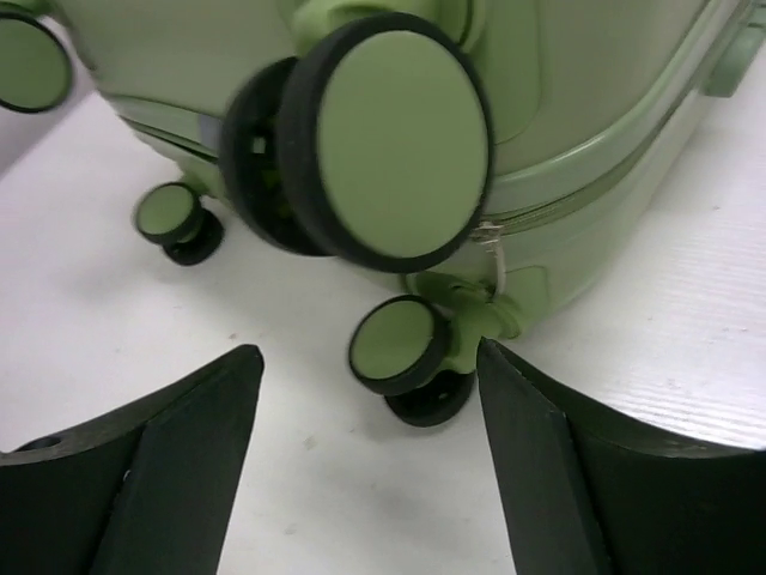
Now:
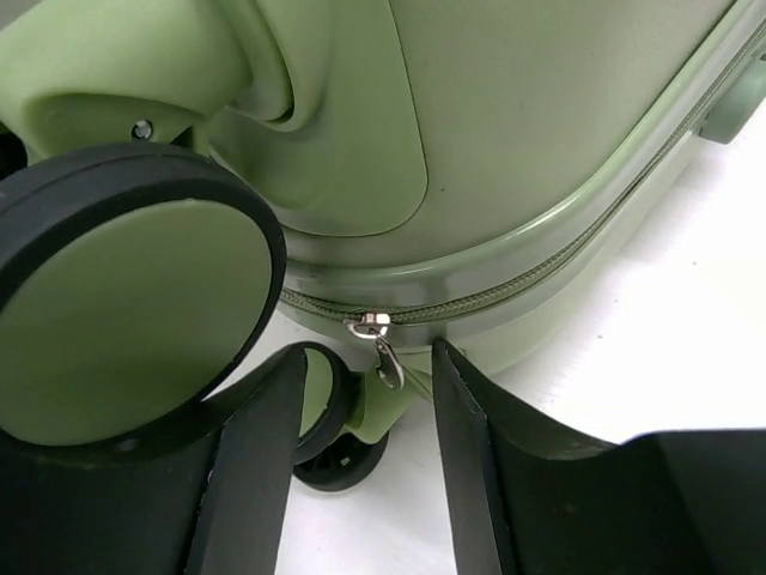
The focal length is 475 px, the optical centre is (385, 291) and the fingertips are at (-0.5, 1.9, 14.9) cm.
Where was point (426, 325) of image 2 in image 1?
[527, 232]
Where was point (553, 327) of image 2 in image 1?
[609, 254]
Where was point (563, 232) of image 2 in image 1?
[624, 142]
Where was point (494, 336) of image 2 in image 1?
[571, 249]
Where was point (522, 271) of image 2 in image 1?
[597, 175]
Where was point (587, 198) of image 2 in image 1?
[638, 115]
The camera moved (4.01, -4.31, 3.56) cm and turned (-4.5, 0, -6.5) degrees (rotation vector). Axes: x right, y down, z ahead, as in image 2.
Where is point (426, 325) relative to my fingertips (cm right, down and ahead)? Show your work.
Same point in image 1: (527, 232)
Lens distortion: small
With the camera's turn undone = (527, 232) rotated by (4.5, 0, 6.5) degrees = (537, 211)
Parallax in y = 211 - 325 = -114 px
Pixels from centre = 211 - 291 = -80 px
Depth = (focal length * move down - pixels from centre * move ahead) / parallax = (475 * (-4.31) - (-80) * 3.56) / (-114) = (-2047.25 - (-284.8)) / (-114) = -1762.45 / (-114) = 15.5 cm
Right of the camera = (x - centre x) * depth / focal length = (426 - 385) * 15.5 / 475 = 1.3 cm
Down from the camera = (y - centre y) * depth / focal length = (325 - 291) * 15.5 / 475 = 1.1 cm
From the fingertips = (right, down, depth) - fingertips = (1.3, 1.1, 15.5) - (-0.5, 1.9, 14.9) = (1.8, -0.8, 0.6) cm
Between the fingers? maybe
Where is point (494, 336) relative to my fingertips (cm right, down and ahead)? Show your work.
Same point in image 1: (571, 249)
Lens distortion: small
With the camera's turn undone = (571, 249) rotated by (4.5, 0, 6.5) degrees = (578, 233)
Parallax in y = 233 - 336 = -103 px
Pixels from centre = 233 - 291 = -58 px
Depth = (focal length * move down - pixels from centre * move ahead) / parallax = (475 * (-4.31) - (-58) * 3.56) / (-103) = (-2047.25 - (-206.48)) / (-103) = -1840.77 / (-103) = 17.9 cm
Right of the camera = (x - centre x) * depth / focal length = (494 - 385) * 17.9 / 475 = 4.1 cm
Down from the camera = (y - centre y) * depth / focal length = (336 - 291) * 17.9 / 475 = 1.7 cm
From the fingertips = (right, down, depth) - fingertips = (4.1, 1.7, 17.9) - (-0.5, 1.9, 14.9) = (4.6, -0.2, 3.0) cm
Between the fingers? no
